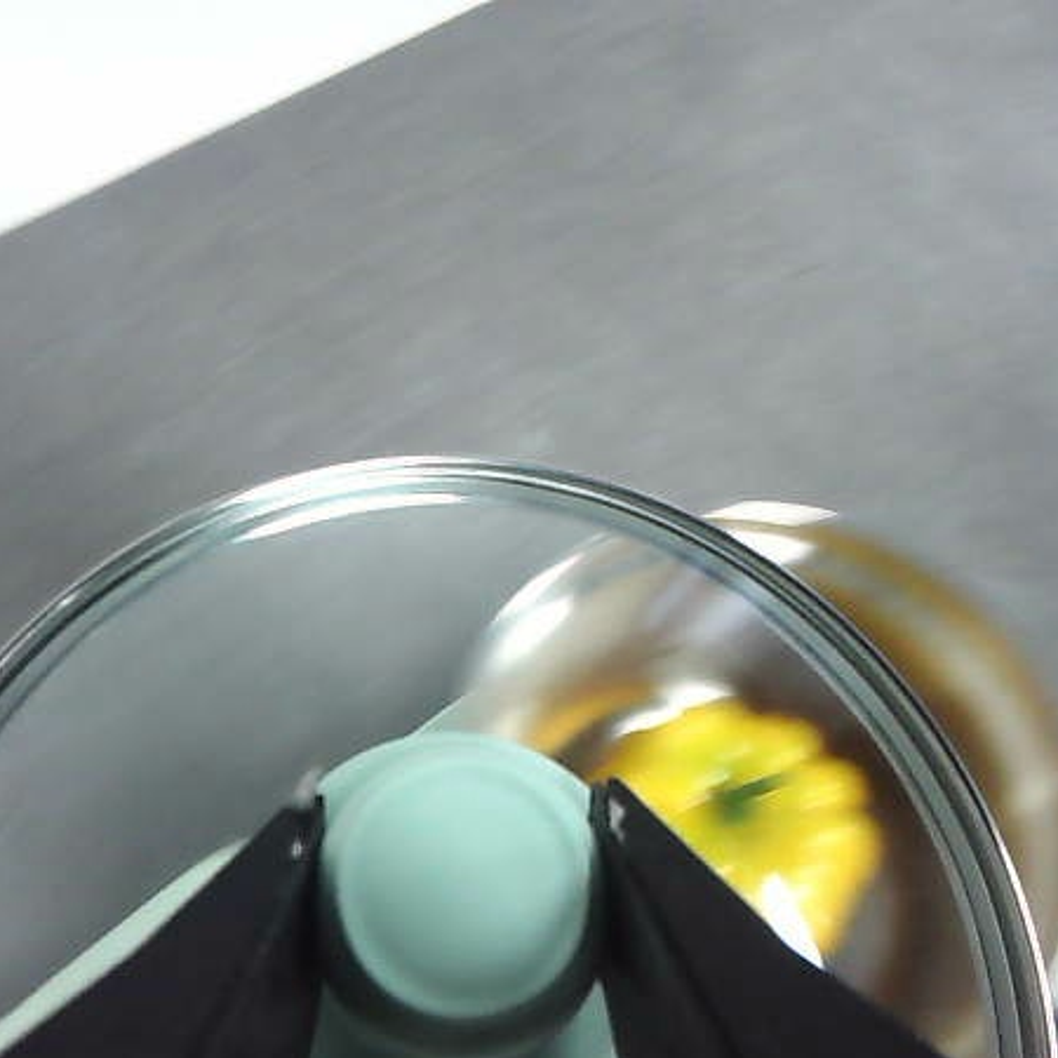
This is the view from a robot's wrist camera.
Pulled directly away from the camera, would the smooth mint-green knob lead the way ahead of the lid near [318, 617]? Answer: No
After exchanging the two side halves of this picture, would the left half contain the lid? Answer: No
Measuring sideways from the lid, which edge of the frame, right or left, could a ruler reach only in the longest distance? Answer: Right
